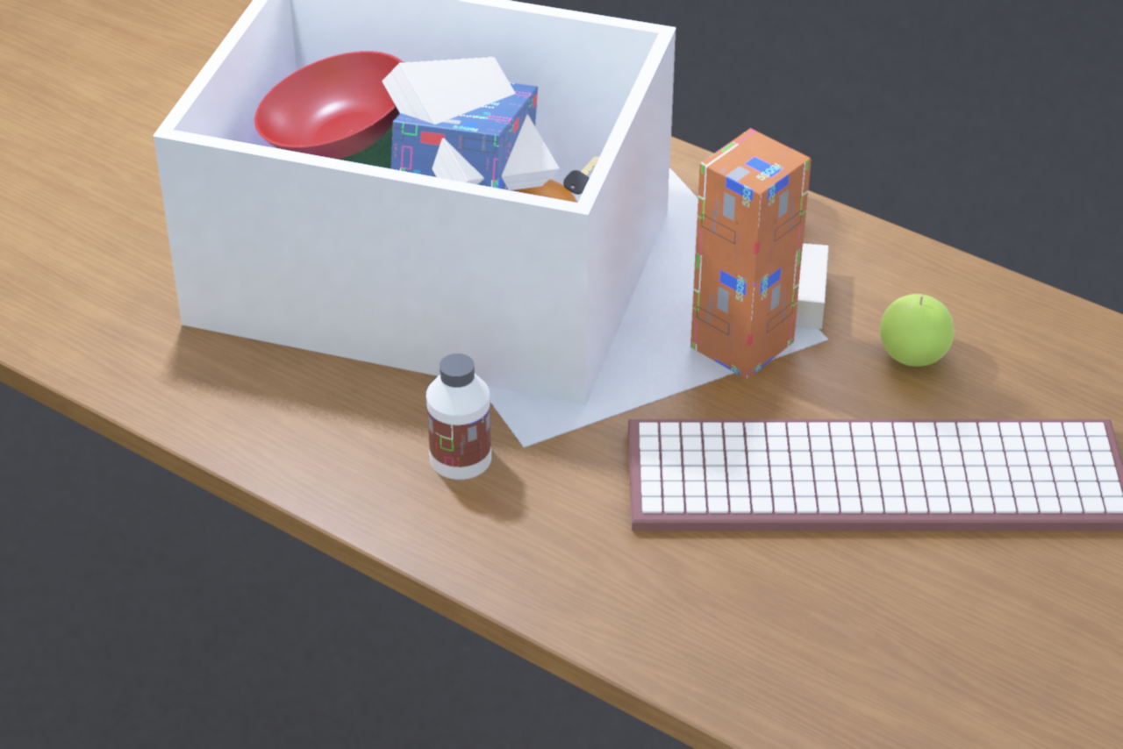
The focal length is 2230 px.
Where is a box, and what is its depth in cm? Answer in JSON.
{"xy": [748, 252], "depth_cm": 196.7}
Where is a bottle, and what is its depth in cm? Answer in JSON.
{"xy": [459, 419], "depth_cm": 191.6}
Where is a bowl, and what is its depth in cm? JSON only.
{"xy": [330, 106], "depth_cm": 213.3}
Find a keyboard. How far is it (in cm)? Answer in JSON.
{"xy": [875, 474], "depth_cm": 194.5}
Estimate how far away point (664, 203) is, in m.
2.22
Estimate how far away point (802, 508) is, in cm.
191.4
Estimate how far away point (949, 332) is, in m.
2.05
